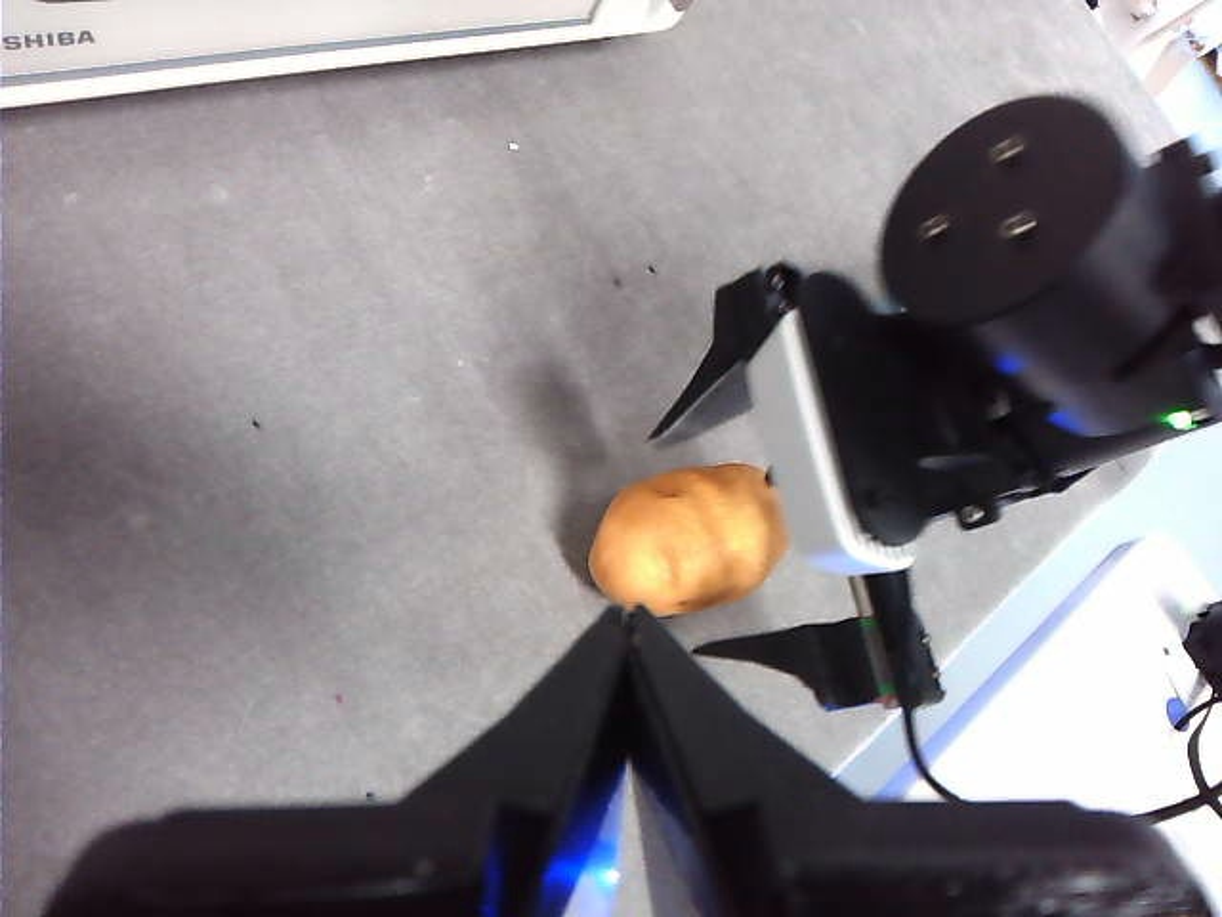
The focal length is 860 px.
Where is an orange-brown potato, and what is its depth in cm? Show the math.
Location: (688, 537)
Opposite edges: (670, 470), (700, 610)
Span in the image = sqrt((700 - 670)^2 + (610 - 470)^2) = 143 px
True span ≈ 5.9 cm
Distance from the camera = focal length * true span / span in the image = 860 * 5.9 / 143 = 35.5 cm
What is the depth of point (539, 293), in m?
0.422
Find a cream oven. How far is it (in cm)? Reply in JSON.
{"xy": [289, 41], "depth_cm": 36.1}
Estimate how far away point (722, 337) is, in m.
0.291
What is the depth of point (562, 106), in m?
0.471
